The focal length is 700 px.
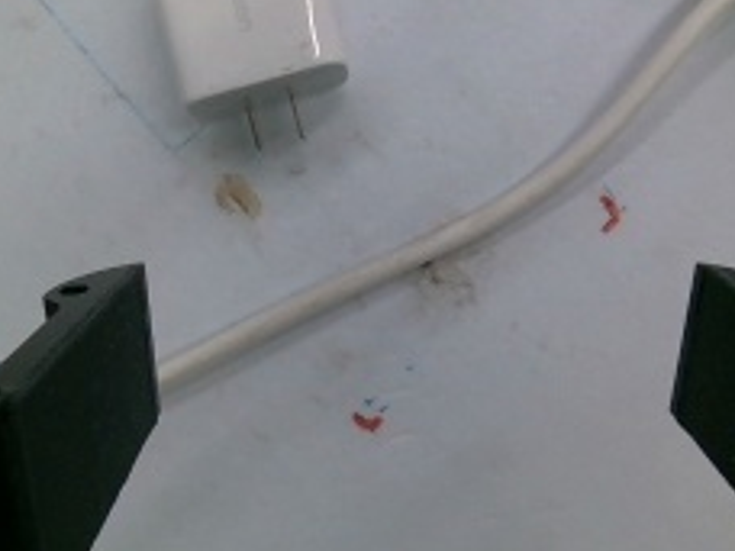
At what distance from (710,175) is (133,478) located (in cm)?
20.1

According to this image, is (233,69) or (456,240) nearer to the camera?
(233,69)

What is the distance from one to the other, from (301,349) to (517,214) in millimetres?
78

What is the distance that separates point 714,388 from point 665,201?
0.13m

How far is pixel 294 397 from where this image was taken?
0.22 m

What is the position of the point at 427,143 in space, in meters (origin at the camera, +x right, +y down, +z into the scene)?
(0.018, -0.040, 0.215)

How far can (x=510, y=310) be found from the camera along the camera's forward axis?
0.21m

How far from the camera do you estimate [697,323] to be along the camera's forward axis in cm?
10.8

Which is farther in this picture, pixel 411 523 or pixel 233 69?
pixel 411 523

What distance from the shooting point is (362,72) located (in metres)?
0.22

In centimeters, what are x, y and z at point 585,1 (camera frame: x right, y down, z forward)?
(6.6, -8.3, 21.5)

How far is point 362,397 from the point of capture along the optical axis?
0.22 meters

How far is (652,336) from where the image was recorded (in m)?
0.21

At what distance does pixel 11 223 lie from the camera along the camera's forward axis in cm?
21.8

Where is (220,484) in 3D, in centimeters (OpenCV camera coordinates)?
(-4.6, 6.6, 21.6)

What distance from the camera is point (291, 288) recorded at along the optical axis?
0.22 m

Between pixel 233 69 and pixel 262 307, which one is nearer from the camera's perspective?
pixel 233 69

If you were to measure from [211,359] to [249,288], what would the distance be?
0.03 m

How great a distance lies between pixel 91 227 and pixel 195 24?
72 millimetres

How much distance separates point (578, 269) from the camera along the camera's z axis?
8.45 inches

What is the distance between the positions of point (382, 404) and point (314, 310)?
36 mm
